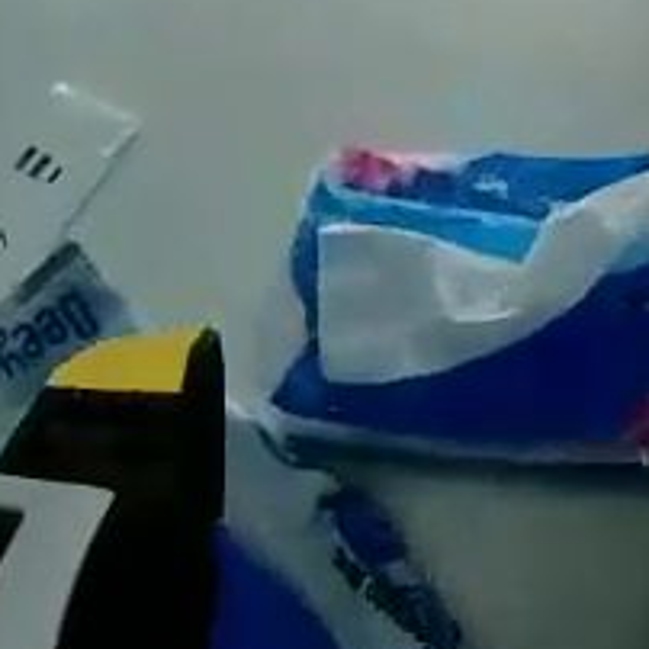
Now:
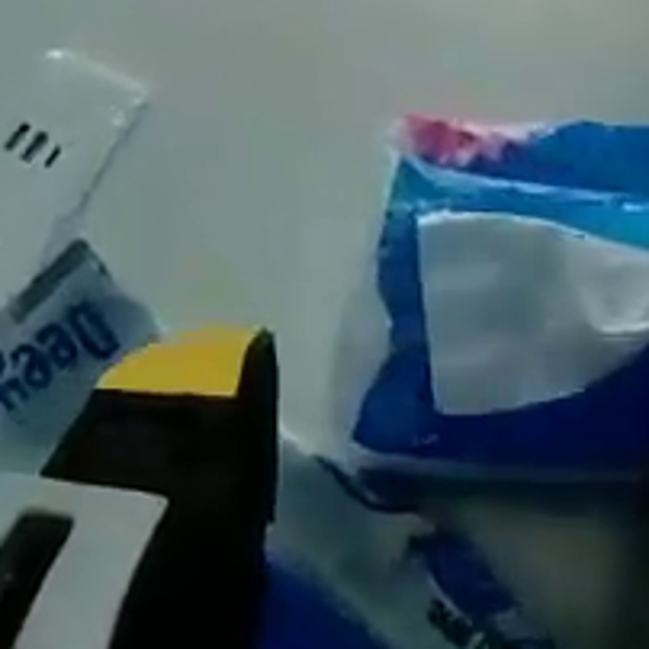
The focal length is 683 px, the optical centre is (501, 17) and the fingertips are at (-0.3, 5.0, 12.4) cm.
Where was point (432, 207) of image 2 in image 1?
[335, 220]
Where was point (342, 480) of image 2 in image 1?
[268, 441]
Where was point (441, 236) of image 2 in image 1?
[336, 243]
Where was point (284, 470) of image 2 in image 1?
[230, 457]
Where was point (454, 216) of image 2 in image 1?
[351, 228]
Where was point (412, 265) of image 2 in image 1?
[313, 265]
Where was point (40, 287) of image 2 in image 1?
[37, 279]
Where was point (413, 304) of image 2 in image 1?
[313, 296]
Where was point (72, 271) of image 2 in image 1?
[63, 267]
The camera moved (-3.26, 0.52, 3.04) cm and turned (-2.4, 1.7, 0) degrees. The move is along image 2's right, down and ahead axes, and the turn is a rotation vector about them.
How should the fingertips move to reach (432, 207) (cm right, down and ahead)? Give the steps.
Same point in image 1: (335, 220)
Lens distortion: large, but it mostly cancels out here
Corrected for the turn = (335, 220) rotated by (2.4, -1.7, 0) degrees = (315, 191)
Parallax in x = 315 − 432 = -117 px
Pixels from centre = 315 − 501 = -186 px
Depth = (focal length × move right − pixels from centre × move ahead) ÷ parallax = (683 × (-3.26) − (-186) × 3.04) ÷ (-117) = (-2226.58 − (-565.44)) ÷ (-117) = -1661.14 ÷ (-117) = 14.2 cm
Right of the camera ≈ -1.5 cm
Down from the camera ≈ 4.1 cm
Offset = (right, down, depth) − fingertips = (-1.5, 4.1, 14.2) − (-0.3, 5.0, 12.4) = (-1.2, -0.9, 1.8) cm
If I closed now, would that point be between the fingertips? no
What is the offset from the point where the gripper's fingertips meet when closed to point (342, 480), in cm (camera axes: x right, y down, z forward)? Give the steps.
Same point in image 1: (268, 441)
Lens distortion: too large to triangulate
Depth ≈ 13.2 cm
Right of the camera ≈ -3.8 cm
Down from the camera ≈ 11.0 cm
Offset = (right, down, depth) − fingertips = (-3.8, 11.0, 13.2) − (-0.3, 5.0, 12.4) = (-3.5, 6.0, 0.8) cm
If I closed now, would that point be between the fingertips? no
